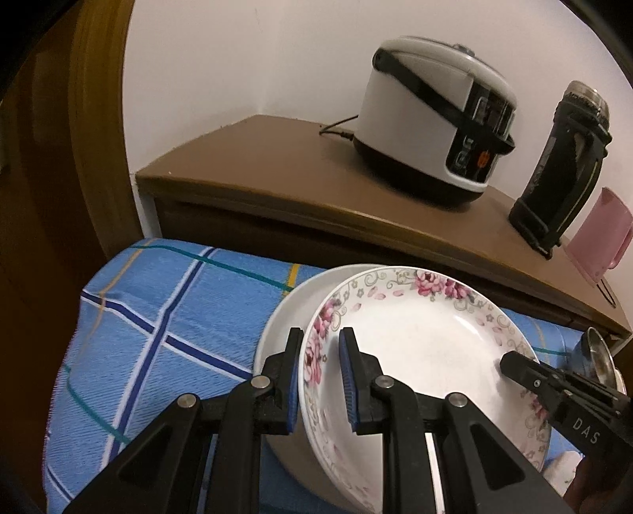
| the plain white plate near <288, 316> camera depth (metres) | 0.168 |
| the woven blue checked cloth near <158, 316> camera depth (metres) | 0.143 |
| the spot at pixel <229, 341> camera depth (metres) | 0.149 |
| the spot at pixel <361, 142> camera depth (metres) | 0.277 |
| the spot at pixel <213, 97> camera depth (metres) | 0.289 |
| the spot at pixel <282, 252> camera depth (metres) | 0.250 |
